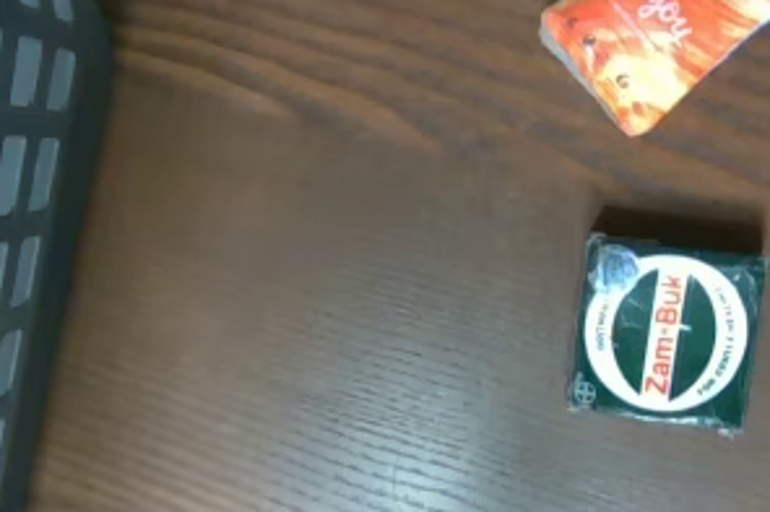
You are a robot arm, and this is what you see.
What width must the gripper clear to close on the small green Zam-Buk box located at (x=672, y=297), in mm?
60 mm.
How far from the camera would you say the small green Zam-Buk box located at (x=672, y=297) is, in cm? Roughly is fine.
29 cm.
